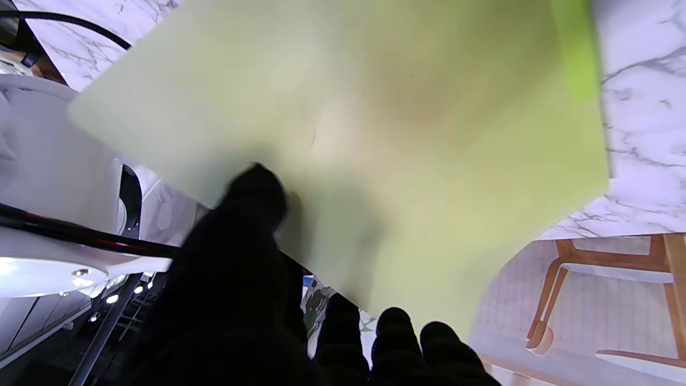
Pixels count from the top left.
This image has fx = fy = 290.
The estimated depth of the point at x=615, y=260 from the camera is 42.6 cm.
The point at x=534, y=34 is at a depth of 16.7 cm.
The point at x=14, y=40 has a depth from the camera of 72.9 cm.
